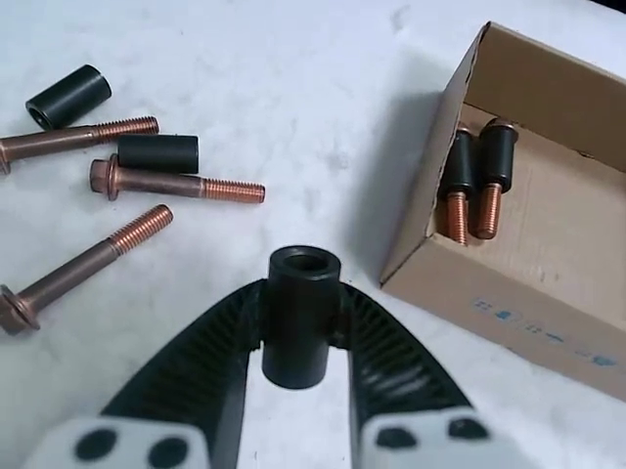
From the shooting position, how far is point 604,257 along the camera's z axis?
0.767 ft

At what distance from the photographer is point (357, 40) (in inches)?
10.99

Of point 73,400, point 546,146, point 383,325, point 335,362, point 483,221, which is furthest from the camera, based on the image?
point 546,146

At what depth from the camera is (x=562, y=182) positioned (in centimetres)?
25.3

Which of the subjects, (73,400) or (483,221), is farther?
(483,221)

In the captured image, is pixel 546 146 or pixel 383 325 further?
pixel 546 146

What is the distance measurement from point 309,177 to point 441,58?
13.7 cm

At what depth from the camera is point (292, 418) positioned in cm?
16.7

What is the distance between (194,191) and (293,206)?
0.152ft

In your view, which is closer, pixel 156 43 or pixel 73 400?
pixel 73 400

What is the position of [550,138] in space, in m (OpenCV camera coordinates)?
(0.136, -0.058, 0.266)

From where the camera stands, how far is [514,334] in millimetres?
187

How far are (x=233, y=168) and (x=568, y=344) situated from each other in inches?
6.52

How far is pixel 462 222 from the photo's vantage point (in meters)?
0.213

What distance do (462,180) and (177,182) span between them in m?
0.134

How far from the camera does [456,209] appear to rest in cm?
21.5

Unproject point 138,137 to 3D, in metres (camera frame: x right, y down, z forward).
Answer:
(-0.081, -0.043, 0.194)

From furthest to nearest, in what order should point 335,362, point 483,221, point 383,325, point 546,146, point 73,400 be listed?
point 546,146 > point 483,221 > point 335,362 > point 73,400 > point 383,325

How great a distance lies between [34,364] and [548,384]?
0.206 m

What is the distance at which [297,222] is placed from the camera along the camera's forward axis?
0.208 metres

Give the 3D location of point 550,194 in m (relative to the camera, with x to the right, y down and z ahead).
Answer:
(0.126, -0.022, 0.247)

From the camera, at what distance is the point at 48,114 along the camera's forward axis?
0.628 ft

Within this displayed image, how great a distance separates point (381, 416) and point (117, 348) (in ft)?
0.398
